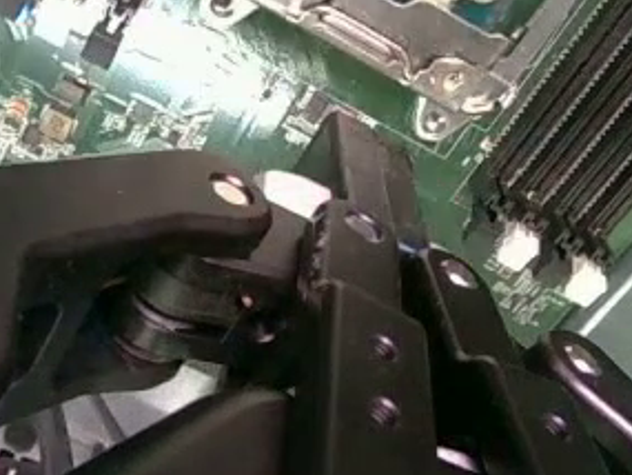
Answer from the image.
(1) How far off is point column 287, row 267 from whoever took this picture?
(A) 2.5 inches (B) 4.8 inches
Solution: B
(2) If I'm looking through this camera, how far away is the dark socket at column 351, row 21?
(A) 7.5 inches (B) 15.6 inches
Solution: A
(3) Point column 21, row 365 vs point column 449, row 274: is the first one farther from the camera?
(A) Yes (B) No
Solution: B
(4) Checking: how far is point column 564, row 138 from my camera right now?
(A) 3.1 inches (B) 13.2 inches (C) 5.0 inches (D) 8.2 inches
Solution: D
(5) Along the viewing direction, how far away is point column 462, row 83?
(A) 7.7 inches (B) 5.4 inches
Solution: A
